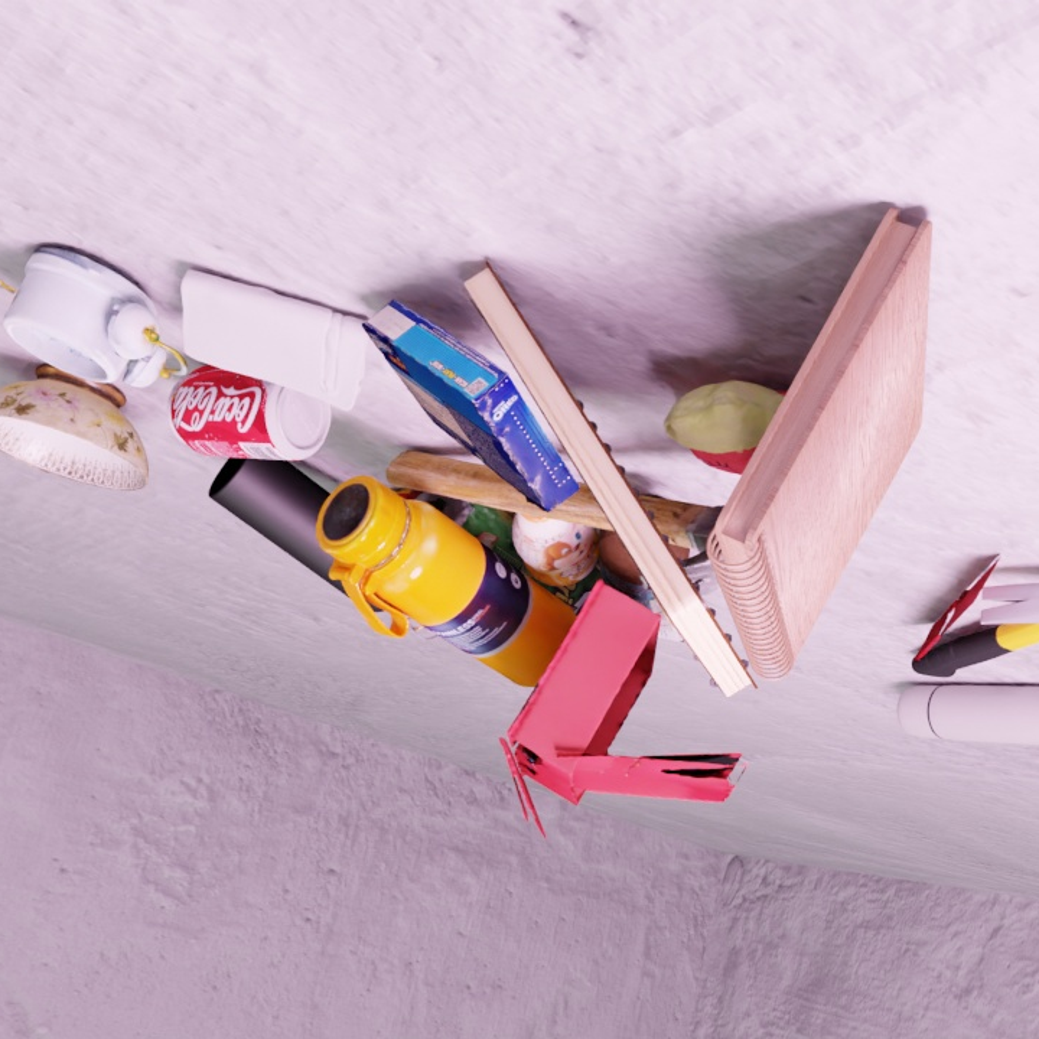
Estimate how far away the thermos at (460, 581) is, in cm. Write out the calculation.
Edges: (317, 515), (550, 660)
Actual size across the line of sight: about 20.1 cm
Apparent size = sqrt((550 - 317)^2 + (660 - 515)^2) = 274 px
Focal length: about 1320 px
Depth = focal length * actual size / apparent size = 1320 * 20.1 / 274 = 96.8 cm
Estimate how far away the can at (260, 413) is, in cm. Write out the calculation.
Edges: (169, 399), (324, 443)
Actual size across the line of sight: about 11.0 cm
Apparent size = sqrt((324 - 169)^2 + (443 - 399)^2) = 161 px
Depth = focal length * actual size / apparent size = 1320 * 11.0 / 161 = 90.2 cm
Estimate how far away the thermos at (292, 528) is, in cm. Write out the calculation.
Edges: (219, 471), (408, 620)
Actual size across the line of sight: about 20.1 cm
Apparent size = sqrt((408 - 219)^2 + (620 - 471)^2) = 241 px
Depth = focal length * actual size / apparent size = 1320 * 20.1 / 241 = 110.1 cm
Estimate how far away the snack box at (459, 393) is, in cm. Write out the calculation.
Edges: (371, 316), (579, 488)
Actual size across the line of sight: about 14.7 cm
Apparent size = sqrt((579 - 371)^2 + (488 - 316)^2) = 270 px
Depth = focal length * actual size / apparent size = 1320 * 14.7 / 270 = 71.9 cm
